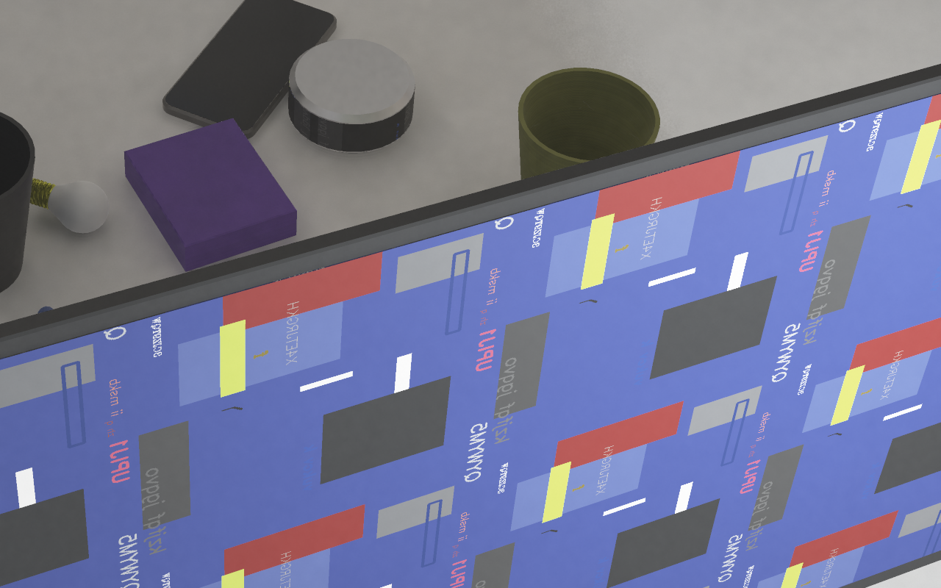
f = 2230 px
Camera distance of the can located at 351,95? Use meters.
Answer:
Roughly 1.48 m from the viewpoint.
I want to know how far the box located at 210,194 is from the camera. Use meters.
Answer:
Close to 1.43 m.
How much distance separates the camera from the phone located at 248,64? Use meters.
Answer:
1.54 m.
Is the gap between the camera and the bulb located at 73,203 smaller than 3 m?
Answer:
yes
Estimate the true distance between the bulb located at 73,203 and the box located at 210,194. Use meters.
Answer:
0.09 m or so.
How far from the camera would you say pixel 158,226 is? Use meters.
Answer:
It's about 1.43 m away.
